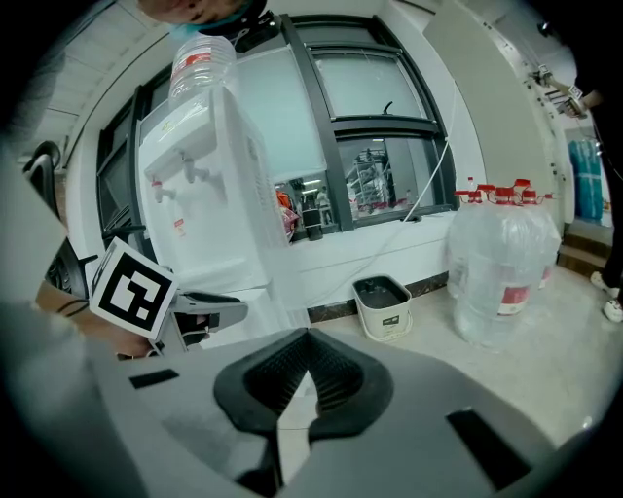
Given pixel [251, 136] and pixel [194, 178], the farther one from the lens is pixel [251, 136].
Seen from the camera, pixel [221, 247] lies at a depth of 28cm.
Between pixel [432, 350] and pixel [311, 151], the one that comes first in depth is pixel [432, 350].
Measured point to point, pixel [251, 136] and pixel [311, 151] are 63cm apart.
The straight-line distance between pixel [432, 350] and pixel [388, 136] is 127cm.
